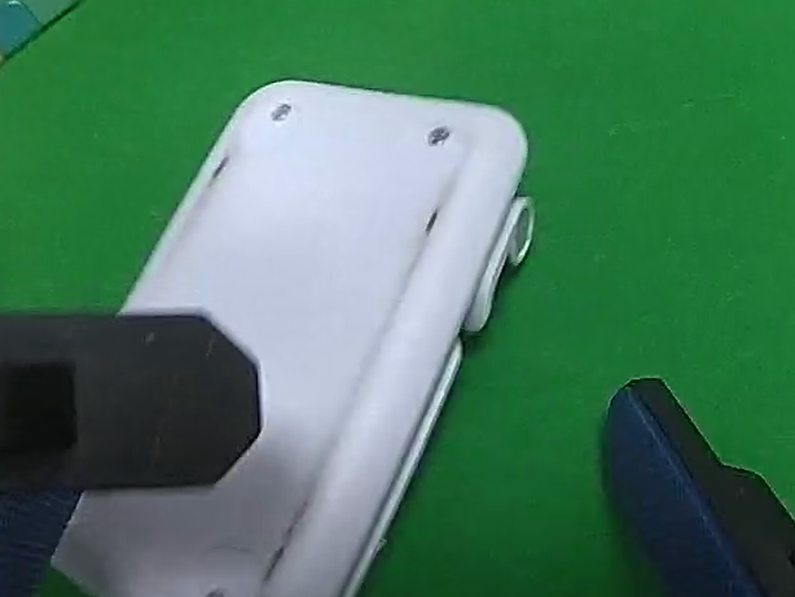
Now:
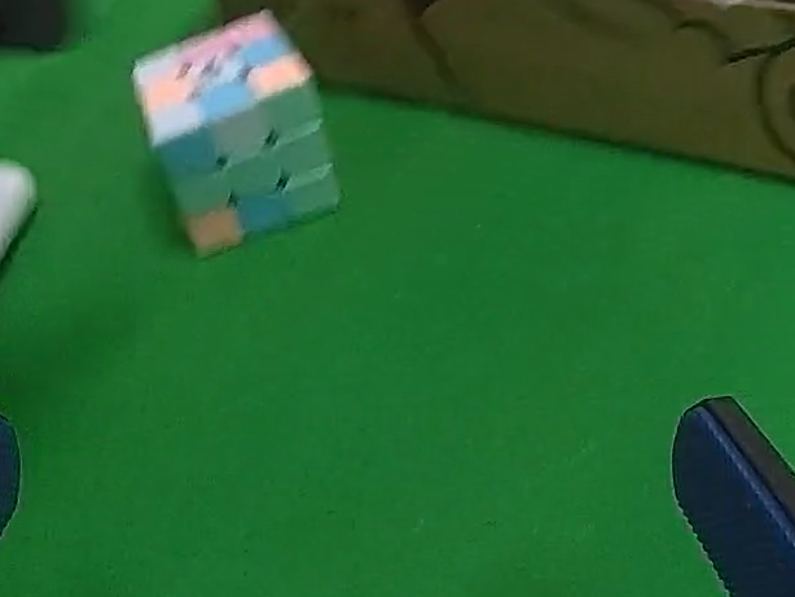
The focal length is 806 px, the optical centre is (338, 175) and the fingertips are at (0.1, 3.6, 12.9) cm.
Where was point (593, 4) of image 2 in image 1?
out of view
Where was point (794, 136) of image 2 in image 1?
out of view
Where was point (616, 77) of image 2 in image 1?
out of view
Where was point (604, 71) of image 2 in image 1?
out of view
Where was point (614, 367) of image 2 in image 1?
[341, 53]
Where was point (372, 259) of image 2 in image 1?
[109, 33]
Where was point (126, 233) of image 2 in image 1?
out of view
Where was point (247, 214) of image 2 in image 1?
out of view
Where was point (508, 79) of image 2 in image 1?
out of view
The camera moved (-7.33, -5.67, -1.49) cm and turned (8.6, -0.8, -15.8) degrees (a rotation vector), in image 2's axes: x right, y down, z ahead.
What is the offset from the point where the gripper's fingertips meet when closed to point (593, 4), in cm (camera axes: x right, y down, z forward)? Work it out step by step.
In image 1: out of view, so can't triangulate
Depth ~ 25.6 cm
Right of the camera ~ 8.5 cm
Down from the camera ~ -5.7 cm
Offset = (right, down, depth) - fingertips = (8.5, -5.7, 25.6) - (0.1, 3.6, 12.9) = (8.4, -9.3, 12.7) cm
Between the fingers? no
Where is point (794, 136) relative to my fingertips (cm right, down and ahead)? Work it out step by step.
In image 1: out of view, so can't triangulate
Depth ~ 24.4 cm
Right of the camera ~ 15.6 cm
Down from the camera ~ -1.3 cm
Offset = (right, down, depth) - fingertips = (15.6, -1.3, 24.4) - (0.1, 3.6, 12.9) = (15.5, -4.9, 11.5) cm
Between the fingers? no
